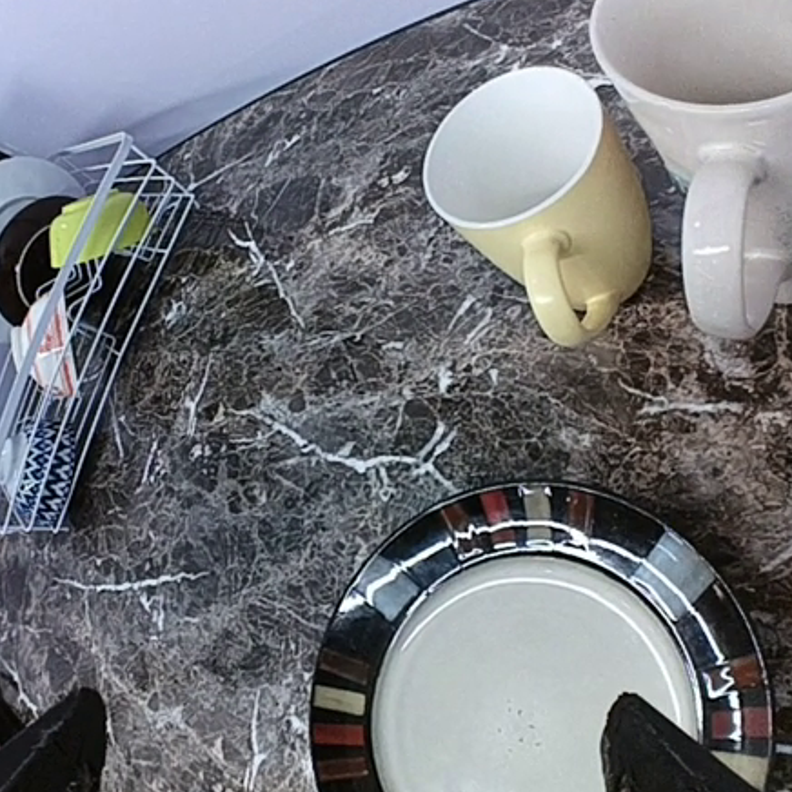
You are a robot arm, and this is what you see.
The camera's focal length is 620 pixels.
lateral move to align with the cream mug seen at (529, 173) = 8 cm right
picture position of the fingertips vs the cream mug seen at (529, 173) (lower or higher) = lower
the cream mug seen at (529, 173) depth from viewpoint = 25 cm
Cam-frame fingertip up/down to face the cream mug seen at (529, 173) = up
